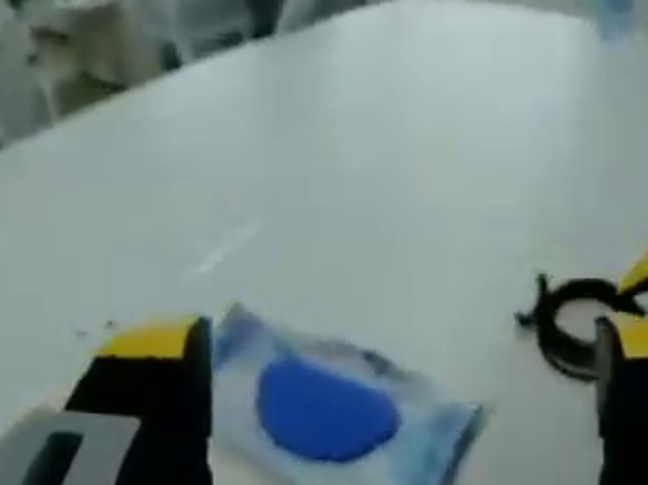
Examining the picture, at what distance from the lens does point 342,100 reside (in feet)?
2.620

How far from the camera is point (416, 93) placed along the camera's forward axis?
2.633 ft

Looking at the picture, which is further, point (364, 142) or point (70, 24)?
point (70, 24)

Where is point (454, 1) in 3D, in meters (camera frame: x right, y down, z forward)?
(0.544, -1.019, 1.646)

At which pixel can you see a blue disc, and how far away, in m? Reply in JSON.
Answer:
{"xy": [336, 410], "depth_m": 0.316}

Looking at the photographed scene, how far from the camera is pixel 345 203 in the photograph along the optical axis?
1.766 ft

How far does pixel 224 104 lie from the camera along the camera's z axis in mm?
815

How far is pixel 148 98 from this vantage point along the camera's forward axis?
877mm

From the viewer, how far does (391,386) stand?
1.083 ft

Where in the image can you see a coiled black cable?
(568, 325)

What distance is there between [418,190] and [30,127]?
2856 mm

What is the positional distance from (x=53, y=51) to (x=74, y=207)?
9.881 ft

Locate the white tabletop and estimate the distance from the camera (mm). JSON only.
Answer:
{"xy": [402, 125], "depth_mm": 694}

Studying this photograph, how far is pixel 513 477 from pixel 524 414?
2.18 inches

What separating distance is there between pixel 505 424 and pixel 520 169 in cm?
38.5

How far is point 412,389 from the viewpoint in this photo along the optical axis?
0.326m

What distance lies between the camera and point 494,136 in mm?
648

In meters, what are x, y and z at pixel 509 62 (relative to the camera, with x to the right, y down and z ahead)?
(0.445, -0.425, 0.947)

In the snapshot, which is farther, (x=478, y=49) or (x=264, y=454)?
(x=478, y=49)

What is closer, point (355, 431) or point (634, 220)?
point (355, 431)
